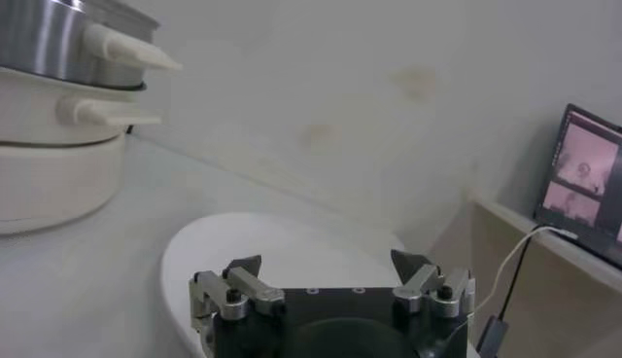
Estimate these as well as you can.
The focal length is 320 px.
d_depth(the point at 504,113, the white plate at 282,248) = 10.5 inches
the point at 481,255 observed depth = 30.0 inches
the point at 380,338 camera distance = 5.0 inches
the point at 37,171 vs the point at 389,125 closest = The point at 37,171
range to the point at 468,247 = 30.6 inches
